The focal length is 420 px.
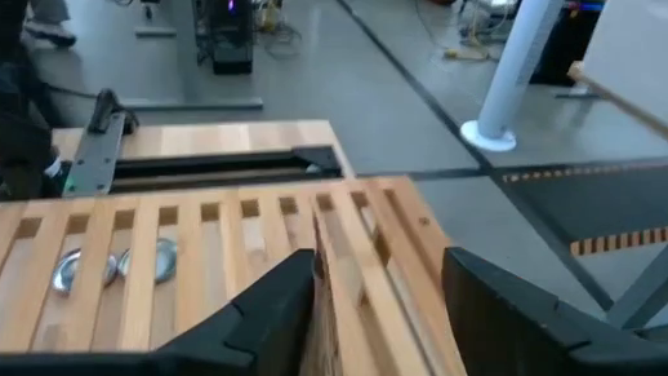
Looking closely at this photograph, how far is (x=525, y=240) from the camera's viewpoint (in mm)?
1649

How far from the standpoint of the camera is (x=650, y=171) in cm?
221.1

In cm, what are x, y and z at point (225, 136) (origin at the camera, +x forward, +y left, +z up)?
(66.4, 17.2, 8.1)

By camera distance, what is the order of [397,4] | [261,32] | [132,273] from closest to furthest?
[132,273]
[261,32]
[397,4]

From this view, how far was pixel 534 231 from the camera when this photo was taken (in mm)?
1704

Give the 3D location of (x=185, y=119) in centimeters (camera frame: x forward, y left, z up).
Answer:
(202.9, 71.7, 32.8)

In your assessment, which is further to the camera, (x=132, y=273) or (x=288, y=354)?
(x=132, y=273)

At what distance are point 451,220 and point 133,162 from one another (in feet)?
4.499

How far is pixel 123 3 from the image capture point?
9.797 ft

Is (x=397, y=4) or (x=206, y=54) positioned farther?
(x=397, y=4)

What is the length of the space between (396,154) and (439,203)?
14.80 inches

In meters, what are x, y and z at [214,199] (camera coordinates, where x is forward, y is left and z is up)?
(0.296, 0.084, -0.008)

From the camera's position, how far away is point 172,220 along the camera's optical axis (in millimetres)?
285

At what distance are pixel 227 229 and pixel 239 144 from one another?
39.7 cm

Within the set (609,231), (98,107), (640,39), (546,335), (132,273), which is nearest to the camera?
(546,335)

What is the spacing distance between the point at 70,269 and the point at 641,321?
5.037ft

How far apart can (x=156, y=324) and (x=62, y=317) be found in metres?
0.048

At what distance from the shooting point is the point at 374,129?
2.191 m

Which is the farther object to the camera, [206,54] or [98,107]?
[206,54]

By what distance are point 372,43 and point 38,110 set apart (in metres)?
2.947

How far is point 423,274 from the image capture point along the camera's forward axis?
268mm

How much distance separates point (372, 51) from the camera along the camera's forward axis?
305.1cm

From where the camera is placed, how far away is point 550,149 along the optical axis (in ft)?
7.381
